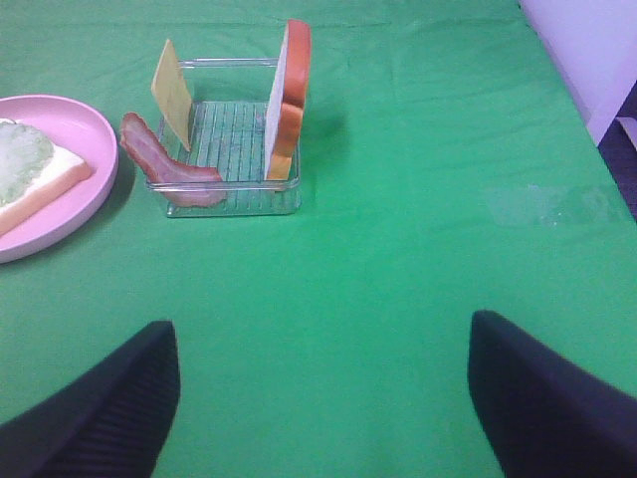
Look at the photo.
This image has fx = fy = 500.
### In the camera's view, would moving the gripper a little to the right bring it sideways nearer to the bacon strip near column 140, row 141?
no

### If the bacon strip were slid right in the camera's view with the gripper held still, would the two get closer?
yes

